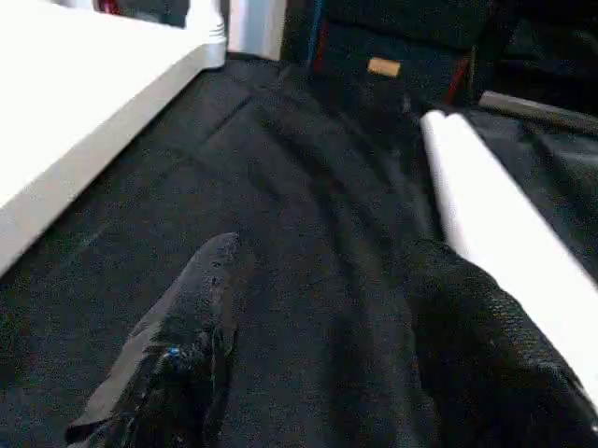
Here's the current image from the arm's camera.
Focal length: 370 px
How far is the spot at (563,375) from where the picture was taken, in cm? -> 6.0 cm
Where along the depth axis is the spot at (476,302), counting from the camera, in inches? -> 3.1 in
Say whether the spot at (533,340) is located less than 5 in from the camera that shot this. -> yes
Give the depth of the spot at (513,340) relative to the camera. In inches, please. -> 2.7 in
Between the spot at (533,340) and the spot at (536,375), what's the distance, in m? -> 0.008 m
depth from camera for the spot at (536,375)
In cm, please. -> 6.1 cm
